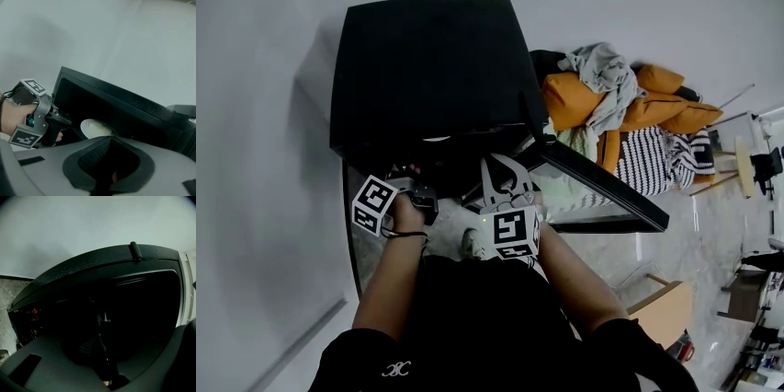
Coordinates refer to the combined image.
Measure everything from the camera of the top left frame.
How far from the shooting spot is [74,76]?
7.98 inches

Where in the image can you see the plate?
(96,128)

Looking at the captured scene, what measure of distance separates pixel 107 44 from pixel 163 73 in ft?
2.034

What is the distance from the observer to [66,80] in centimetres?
25.3

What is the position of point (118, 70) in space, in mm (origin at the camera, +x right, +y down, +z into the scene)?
(171, -236, 617)

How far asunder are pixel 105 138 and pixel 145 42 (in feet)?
2.606

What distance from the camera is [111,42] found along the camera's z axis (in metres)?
0.693

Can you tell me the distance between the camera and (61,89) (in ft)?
0.843

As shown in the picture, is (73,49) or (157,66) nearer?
(157,66)

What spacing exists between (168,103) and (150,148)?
529 mm

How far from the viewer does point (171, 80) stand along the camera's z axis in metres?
0.372

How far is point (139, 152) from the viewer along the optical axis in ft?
0.184

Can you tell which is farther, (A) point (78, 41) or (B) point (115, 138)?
(A) point (78, 41)

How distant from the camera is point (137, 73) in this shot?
527 millimetres

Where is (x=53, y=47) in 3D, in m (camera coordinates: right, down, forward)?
(-0.317, -0.339, 0.443)

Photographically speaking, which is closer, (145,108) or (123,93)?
(145,108)

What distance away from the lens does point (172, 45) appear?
36.0 cm

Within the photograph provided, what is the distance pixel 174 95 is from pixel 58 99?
2.166 ft
